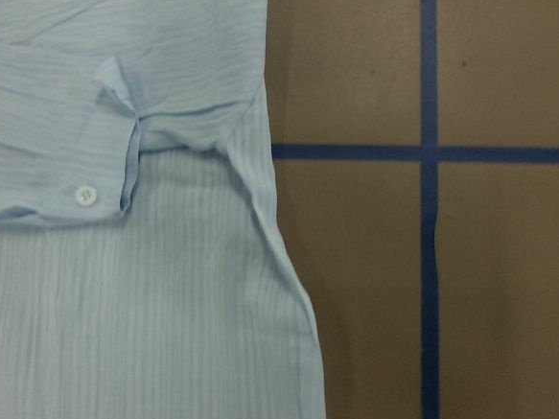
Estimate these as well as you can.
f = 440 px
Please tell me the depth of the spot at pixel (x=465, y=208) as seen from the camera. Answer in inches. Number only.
10.0
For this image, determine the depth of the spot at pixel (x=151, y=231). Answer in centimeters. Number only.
26.5
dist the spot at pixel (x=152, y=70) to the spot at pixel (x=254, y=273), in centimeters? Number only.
14.2
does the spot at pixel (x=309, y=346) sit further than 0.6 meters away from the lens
no
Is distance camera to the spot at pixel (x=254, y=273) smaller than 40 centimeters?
yes
